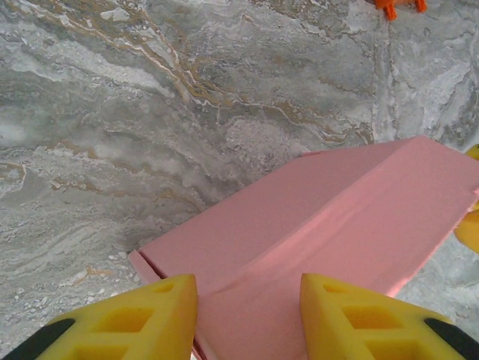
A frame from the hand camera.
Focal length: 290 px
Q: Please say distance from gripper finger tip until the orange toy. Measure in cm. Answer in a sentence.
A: Measured at the fingertips, my distance to the orange toy is 34.0cm.
